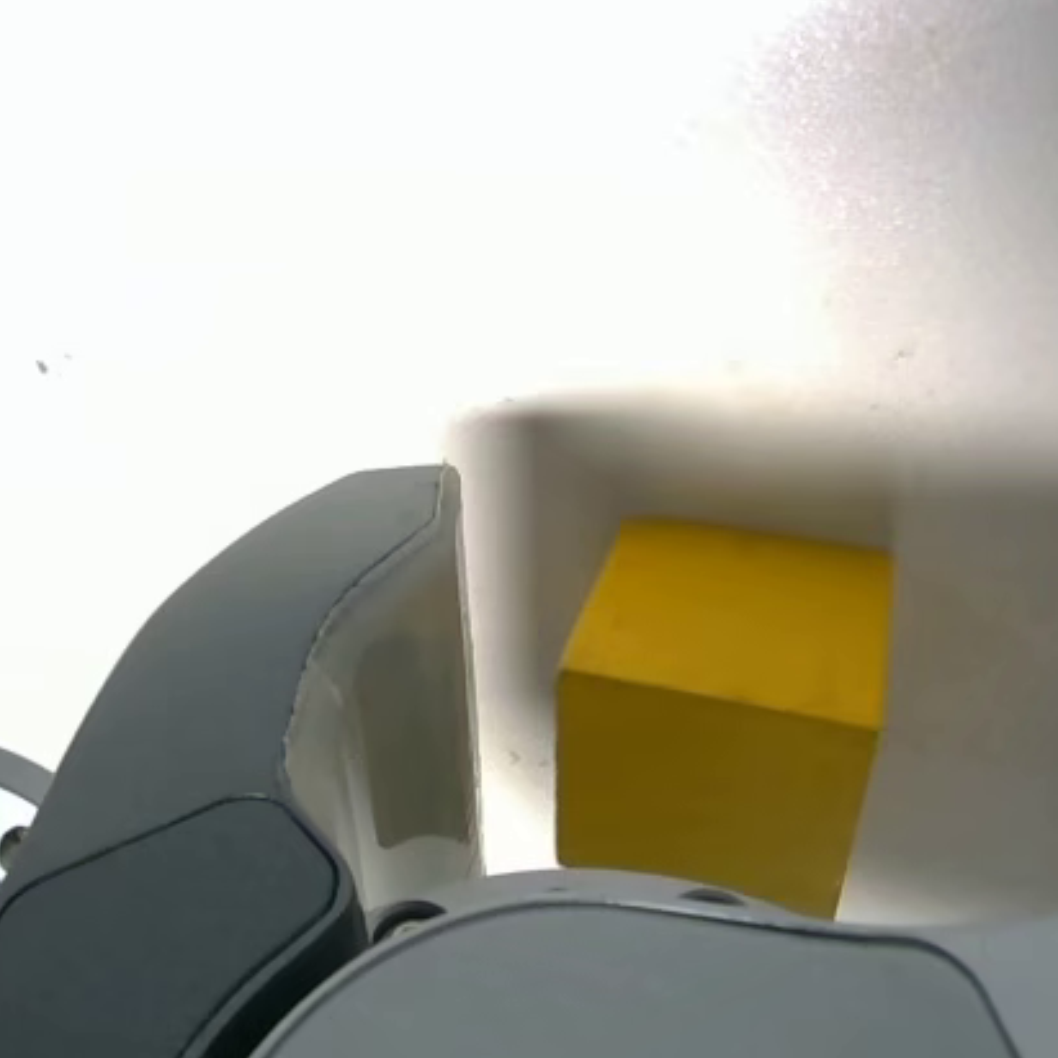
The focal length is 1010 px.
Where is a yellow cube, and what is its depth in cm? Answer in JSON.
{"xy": [722, 675], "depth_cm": 12.7}
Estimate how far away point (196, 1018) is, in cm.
6.1
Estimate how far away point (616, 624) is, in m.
0.138
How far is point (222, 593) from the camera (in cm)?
9.6
